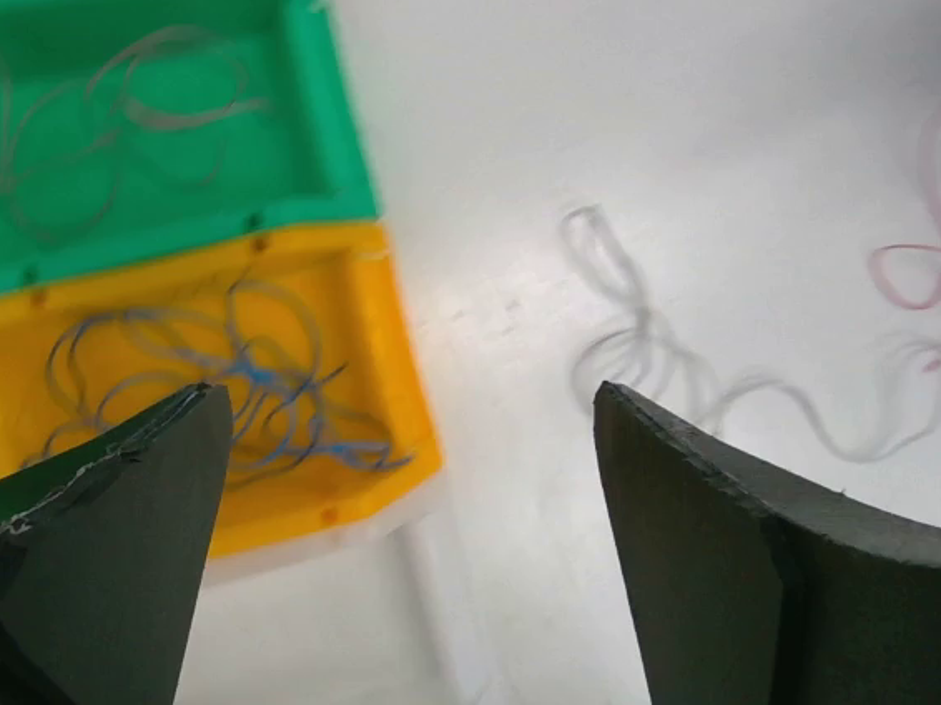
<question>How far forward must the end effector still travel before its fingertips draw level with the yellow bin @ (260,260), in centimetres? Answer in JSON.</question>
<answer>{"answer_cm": 11.9}</answer>
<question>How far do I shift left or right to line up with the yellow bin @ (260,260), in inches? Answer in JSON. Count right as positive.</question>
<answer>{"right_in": -2.5}</answer>
